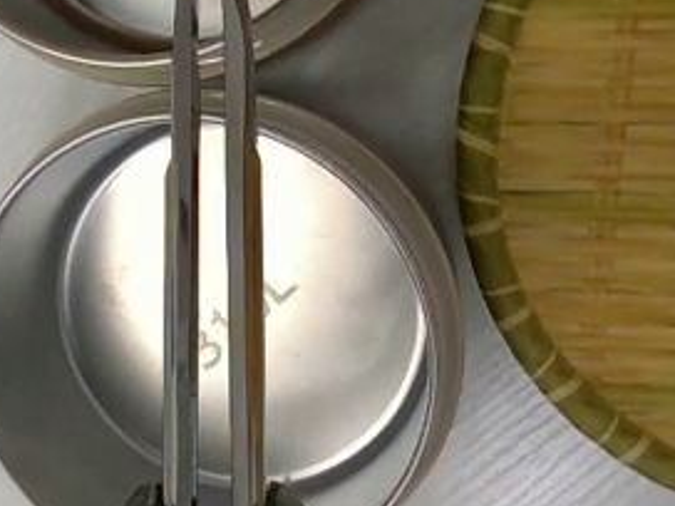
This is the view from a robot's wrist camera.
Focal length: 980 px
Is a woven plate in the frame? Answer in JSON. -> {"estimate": true}
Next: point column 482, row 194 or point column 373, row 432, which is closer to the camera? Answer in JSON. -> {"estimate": "point column 482, row 194"}
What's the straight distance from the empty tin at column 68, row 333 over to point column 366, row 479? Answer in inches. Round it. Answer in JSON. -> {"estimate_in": 4}
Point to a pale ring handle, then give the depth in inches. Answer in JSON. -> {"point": null, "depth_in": null}
